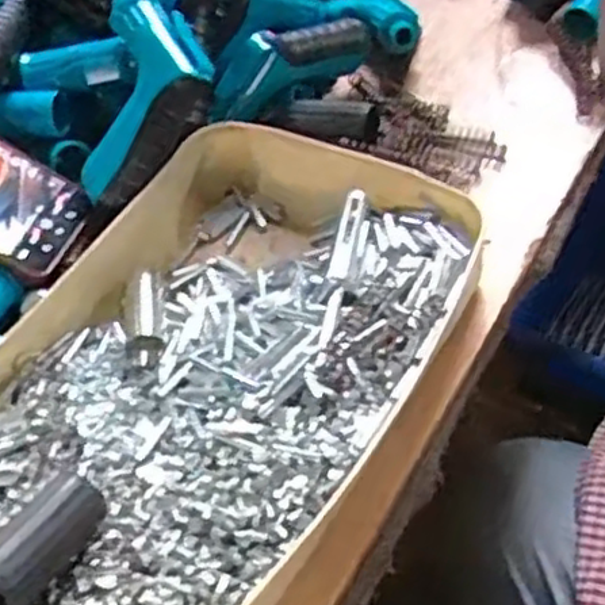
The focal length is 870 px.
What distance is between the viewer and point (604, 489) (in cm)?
56.6

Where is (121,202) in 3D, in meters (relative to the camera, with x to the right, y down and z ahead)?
(-0.110, -0.062, 0.542)

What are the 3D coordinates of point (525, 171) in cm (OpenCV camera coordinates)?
(14.9, -8.8, 56.5)

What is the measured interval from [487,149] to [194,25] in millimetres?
213

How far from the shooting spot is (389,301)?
0.47 m

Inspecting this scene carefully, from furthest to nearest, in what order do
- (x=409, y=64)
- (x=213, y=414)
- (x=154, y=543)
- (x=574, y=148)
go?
(x=409, y=64), (x=574, y=148), (x=213, y=414), (x=154, y=543)

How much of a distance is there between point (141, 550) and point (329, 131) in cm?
30.7

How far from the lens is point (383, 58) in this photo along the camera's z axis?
25.37 inches

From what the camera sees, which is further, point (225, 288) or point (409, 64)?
point (409, 64)

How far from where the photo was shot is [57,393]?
0.51m

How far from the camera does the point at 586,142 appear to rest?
0.56 meters

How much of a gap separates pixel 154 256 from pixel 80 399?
10.4 centimetres

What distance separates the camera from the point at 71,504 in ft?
1.29

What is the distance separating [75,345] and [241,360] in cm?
12.0

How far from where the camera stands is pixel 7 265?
52.2 cm

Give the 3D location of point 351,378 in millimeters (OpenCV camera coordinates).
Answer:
(25, 37, 439)

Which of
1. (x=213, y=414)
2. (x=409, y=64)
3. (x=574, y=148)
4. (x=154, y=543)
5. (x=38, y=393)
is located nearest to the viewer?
(x=154, y=543)

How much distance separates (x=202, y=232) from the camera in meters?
0.58

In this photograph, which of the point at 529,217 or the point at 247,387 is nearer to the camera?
the point at 247,387

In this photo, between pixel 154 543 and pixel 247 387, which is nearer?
pixel 154 543

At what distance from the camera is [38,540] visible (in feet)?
1.24

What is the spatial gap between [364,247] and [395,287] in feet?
0.13

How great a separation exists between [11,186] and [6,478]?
0.594ft
